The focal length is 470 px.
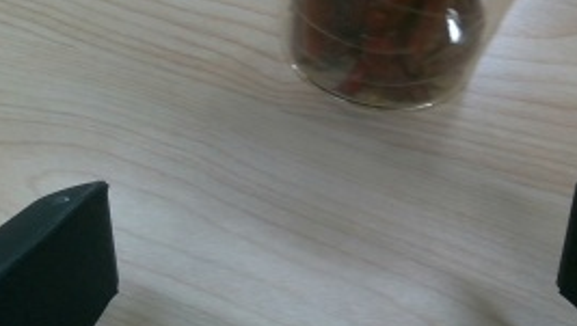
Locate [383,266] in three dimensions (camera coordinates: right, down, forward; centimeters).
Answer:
(2.3, 2.5, 11.1)

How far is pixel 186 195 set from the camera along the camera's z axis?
0.119m

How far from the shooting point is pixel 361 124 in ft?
0.441

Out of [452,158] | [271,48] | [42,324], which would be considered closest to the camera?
[42,324]

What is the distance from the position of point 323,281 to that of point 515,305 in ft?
0.147

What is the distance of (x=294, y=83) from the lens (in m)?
0.142

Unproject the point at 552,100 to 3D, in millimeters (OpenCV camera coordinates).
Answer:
(82, -19, 143)

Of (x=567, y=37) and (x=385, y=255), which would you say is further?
(x=567, y=37)

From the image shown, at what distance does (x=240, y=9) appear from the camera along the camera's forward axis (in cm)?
15.9

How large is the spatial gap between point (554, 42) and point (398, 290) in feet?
0.358

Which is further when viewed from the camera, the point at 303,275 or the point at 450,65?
the point at 450,65

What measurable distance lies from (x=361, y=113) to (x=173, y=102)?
5.4cm

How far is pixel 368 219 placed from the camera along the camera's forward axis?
0.385 feet

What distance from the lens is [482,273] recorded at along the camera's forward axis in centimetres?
11.1

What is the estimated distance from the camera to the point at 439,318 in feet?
0.342

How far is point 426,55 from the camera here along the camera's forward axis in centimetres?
12.2

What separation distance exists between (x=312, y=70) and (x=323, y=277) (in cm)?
6.0
